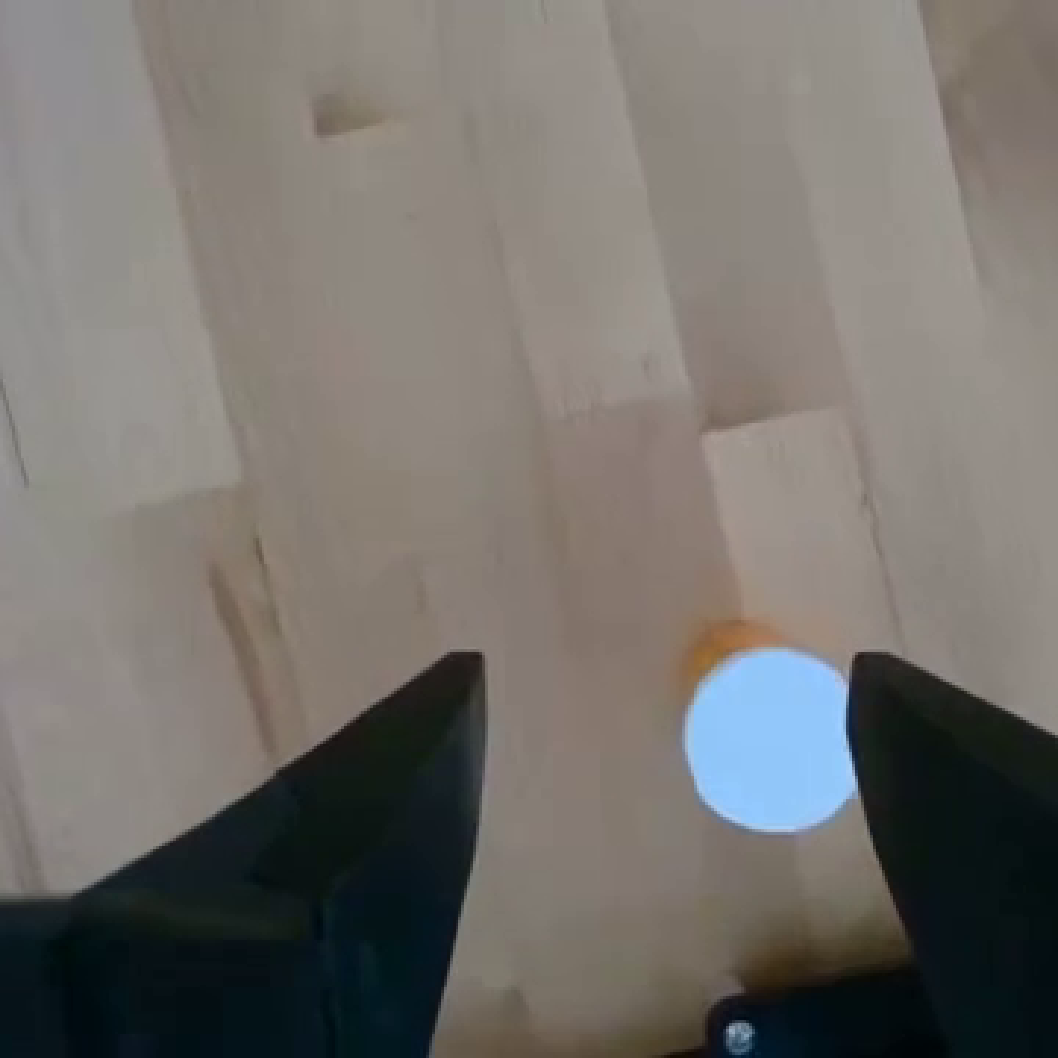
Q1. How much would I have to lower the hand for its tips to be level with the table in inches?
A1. 7.2 inches

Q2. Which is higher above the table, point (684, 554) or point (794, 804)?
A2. point (794, 804)

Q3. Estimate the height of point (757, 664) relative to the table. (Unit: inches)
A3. 2.6 inches

